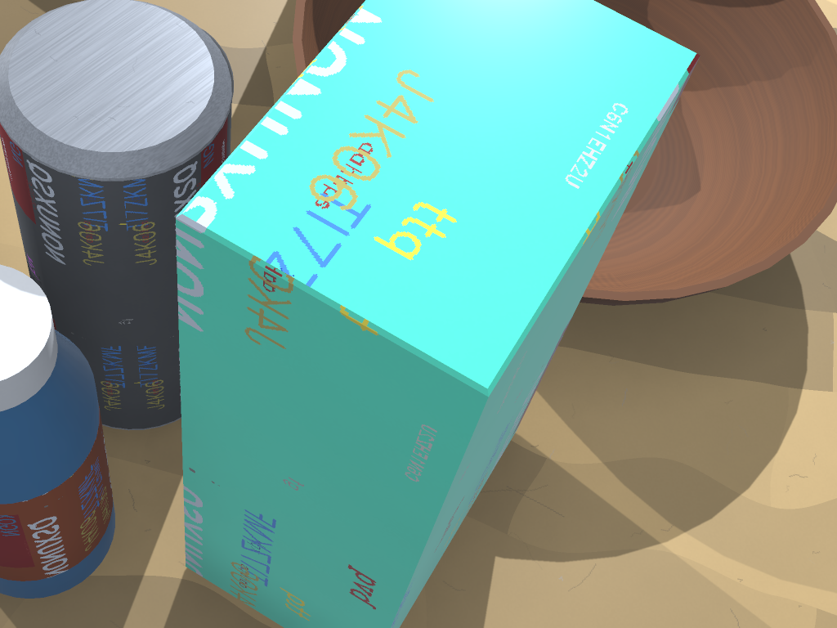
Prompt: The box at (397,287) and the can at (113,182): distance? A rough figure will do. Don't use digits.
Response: Nine centimetres

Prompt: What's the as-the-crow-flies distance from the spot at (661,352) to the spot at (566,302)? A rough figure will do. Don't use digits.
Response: Sixteen centimetres

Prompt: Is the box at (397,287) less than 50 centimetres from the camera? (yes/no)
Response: Yes

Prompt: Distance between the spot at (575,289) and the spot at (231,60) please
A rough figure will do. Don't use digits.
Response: Twenty-three centimetres

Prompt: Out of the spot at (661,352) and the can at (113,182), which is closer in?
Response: The can at (113,182)

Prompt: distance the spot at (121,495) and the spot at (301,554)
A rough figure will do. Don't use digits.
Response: Nine centimetres

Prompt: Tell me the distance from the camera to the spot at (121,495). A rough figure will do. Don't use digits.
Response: Thirty-seven centimetres

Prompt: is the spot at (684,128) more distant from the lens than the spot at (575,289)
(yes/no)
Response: Yes

